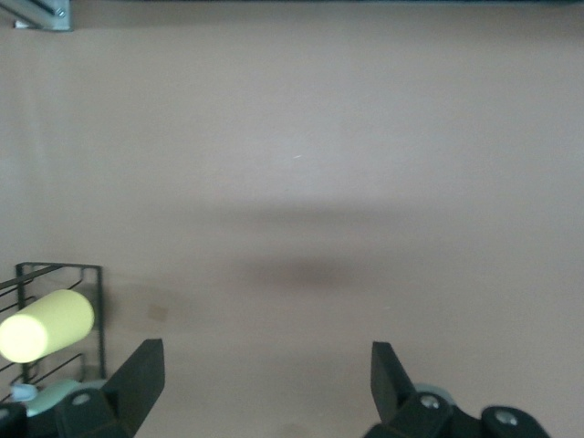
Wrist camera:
If the end effector travels 200 mm straight along where it's pointed, does it stop short of the yellow cup at (57, 319)? (Y/N)
=> Y.
